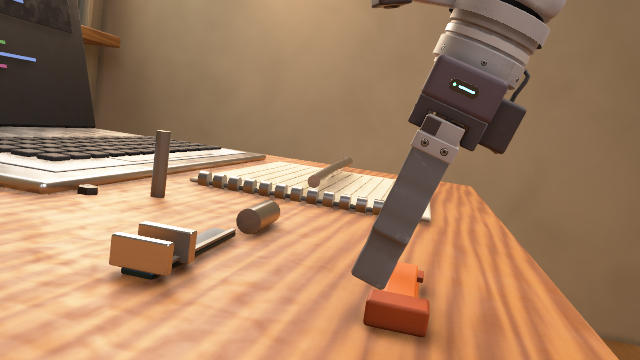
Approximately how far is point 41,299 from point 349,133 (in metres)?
2.469

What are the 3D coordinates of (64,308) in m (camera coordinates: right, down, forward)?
(-0.163, 0.082, 0.331)

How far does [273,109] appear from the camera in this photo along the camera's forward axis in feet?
9.308

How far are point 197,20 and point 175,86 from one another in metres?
0.387

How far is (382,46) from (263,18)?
66.6cm

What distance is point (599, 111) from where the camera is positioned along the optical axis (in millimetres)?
2508

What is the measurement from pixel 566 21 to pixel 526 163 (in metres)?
0.707

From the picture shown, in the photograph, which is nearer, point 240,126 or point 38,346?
point 38,346

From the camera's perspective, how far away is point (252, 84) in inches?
112.17

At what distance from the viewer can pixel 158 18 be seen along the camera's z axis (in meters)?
2.928

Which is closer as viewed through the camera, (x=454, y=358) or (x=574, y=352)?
(x=454, y=358)

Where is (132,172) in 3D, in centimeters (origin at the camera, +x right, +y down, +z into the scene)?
(-30.5, -1.2, 84.3)

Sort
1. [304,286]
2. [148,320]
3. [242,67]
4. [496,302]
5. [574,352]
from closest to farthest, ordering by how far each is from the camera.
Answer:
[148,320] < [574,352] < [304,286] < [496,302] < [242,67]

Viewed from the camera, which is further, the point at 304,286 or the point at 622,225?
the point at 622,225

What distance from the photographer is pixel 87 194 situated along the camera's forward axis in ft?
2.259

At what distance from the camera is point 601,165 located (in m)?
2.527

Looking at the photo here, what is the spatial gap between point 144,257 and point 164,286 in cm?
2.9

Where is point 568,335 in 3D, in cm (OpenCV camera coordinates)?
(19.6, 12.2, 40.8)

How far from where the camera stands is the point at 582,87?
2.514 meters

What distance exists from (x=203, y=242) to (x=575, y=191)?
2483mm

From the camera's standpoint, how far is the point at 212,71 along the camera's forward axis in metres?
2.889

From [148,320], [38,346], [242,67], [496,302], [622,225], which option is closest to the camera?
[38,346]

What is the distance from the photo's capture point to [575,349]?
38.0cm
